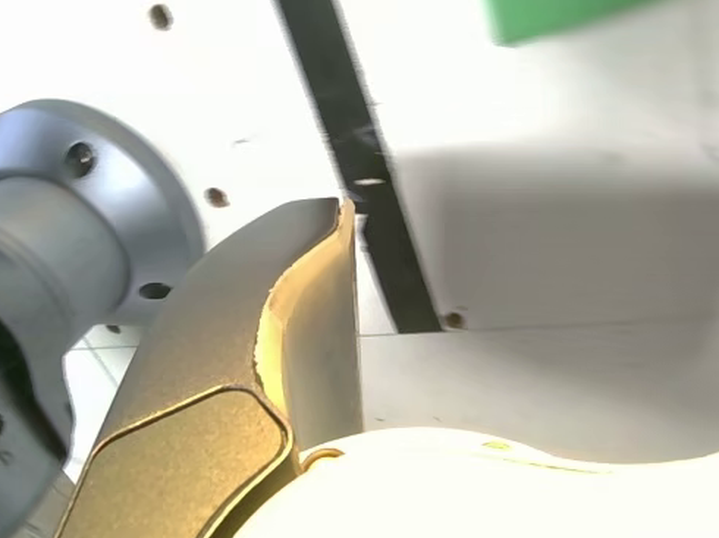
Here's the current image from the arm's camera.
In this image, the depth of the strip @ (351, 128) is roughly 190 mm.
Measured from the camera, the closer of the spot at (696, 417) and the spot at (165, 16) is the spot at (165, 16).
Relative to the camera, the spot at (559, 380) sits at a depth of 228 mm.
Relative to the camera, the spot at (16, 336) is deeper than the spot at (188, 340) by 92 mm.
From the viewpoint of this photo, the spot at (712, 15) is 145 mm away.
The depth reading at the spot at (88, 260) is 206 mm.
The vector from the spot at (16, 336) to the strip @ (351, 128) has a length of 126 mm.
